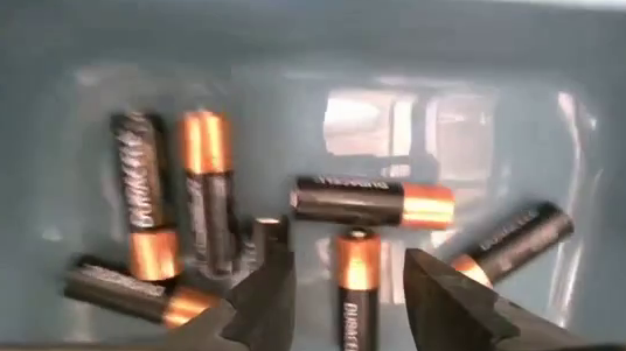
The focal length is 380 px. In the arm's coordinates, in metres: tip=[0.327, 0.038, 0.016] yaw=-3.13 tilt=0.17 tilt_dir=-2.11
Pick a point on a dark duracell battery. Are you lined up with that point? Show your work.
Dark duracell battery: at (541, 225)
Spot straight below the gripper: (339, 258)
Error right in the picture ≈ 0.066 m
Error up in the picture ≈ 0.008 m
Picture right, in the arm's axes = (cos(yaw), sin(yaw)) = (cos(-3.13), sin(-3.13)) = (-1.000, -0.012)
Picture up, in the arm's axes = (-sin(yaw), cos(yaw)) = (0.012, -1.000)
Move = error right * picture right + error up * picture up = 0.066 * (-1.000, -0.012) + 0.008 * (0.012, -1.000) = (-0.066, -0.009) m
Target = tip + move = (0.327, 0.038) + (-0.066, -0.009) = (0.261, 0.029) m
Length of the move = sqrt((-0.066)^2 + (-0.009)^2) = 0.067 m
Lined up (within 0.02 m)? 0.067 >= 0.02, so no
